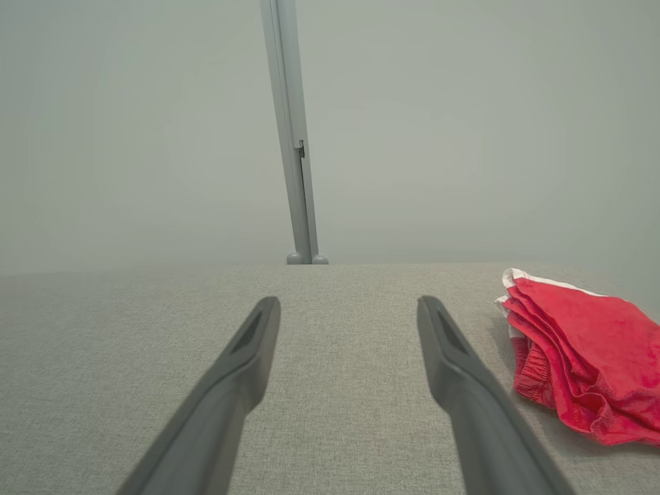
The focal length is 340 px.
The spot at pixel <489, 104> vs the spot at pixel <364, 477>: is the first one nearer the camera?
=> no
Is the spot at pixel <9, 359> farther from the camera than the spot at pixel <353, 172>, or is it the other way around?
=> spot at pixel <353, 172>
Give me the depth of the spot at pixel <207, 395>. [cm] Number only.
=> 7.0
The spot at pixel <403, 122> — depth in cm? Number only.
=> 66.7
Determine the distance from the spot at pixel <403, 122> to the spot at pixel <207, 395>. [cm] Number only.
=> 67.7
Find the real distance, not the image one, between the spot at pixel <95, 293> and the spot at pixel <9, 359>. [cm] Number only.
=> 13.8
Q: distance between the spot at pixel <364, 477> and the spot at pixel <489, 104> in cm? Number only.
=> 65.0
